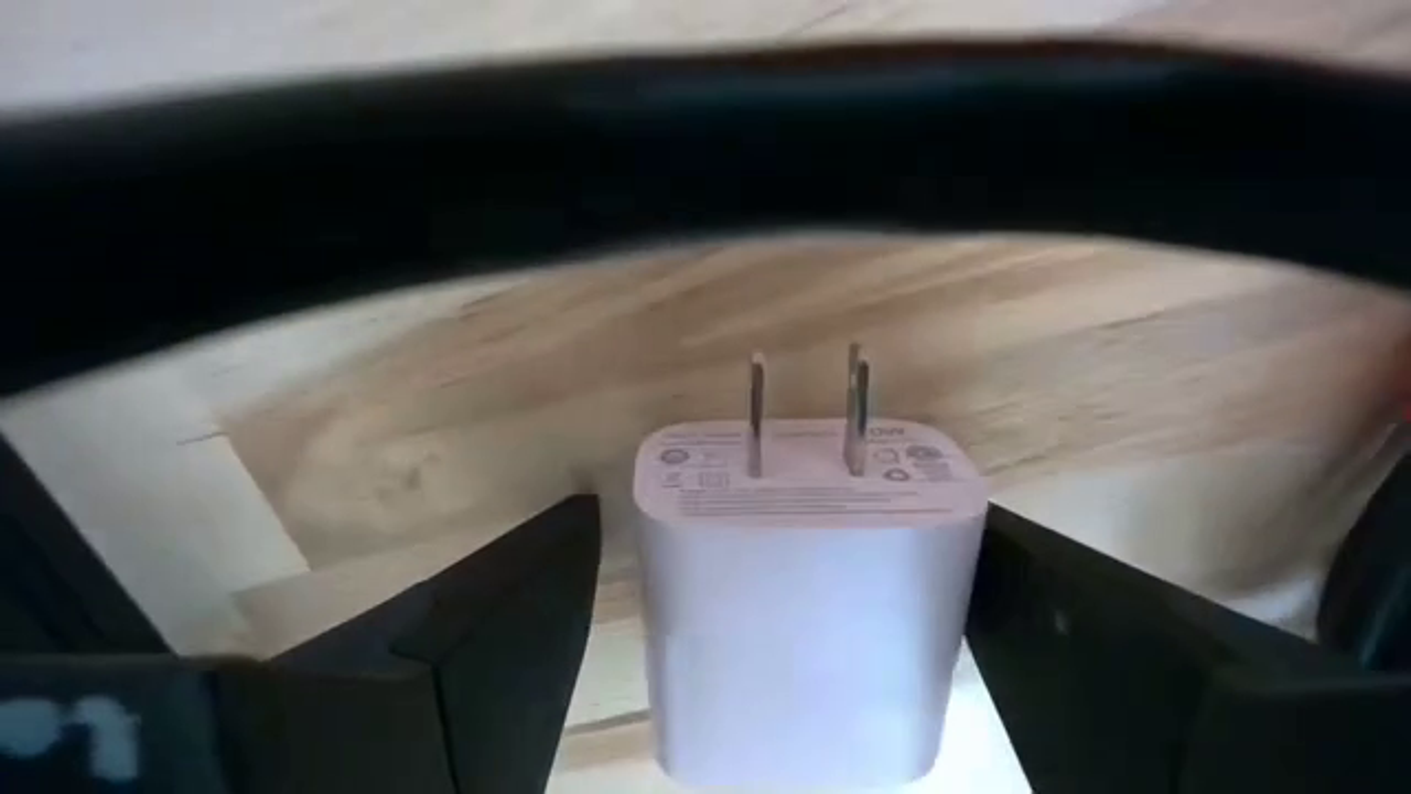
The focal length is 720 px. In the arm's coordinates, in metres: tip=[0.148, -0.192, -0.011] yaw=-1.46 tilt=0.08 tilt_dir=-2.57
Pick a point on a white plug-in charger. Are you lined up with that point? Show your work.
White plug-in charger: pixel (808, 592)
Spot straight below the gripper: (776, 528)
Error right in the image ≈ 0.000 m
Error up in the image ≈ 0.008 m (measured parallel to the ground, though from here the point appears below the landing spot)
Image right, in the arm's axes = (cos(yaw), sin(yaw)) = (cos(-1.46), sin(-1.46)) = (0.111, -0.994)
Image up, in the arm's axes = (-sin(yaw), cos(yaw)) = (0.994, 0.111)
Move = error right × image right + error up × image up = 0.000 × (0.111, -0.994) + 0.008 × (0.994, 0.111) = (0.008, 0.001) m
Target = tip + move = (0.148, -0.192) + (0.008, 0.001) = (0.156, -0.191) m
Distance to move = √(0.008² + 0.001²) = 0.008 m
Lined up (within 0.02 m)? 0.008 < 0.02, so yes
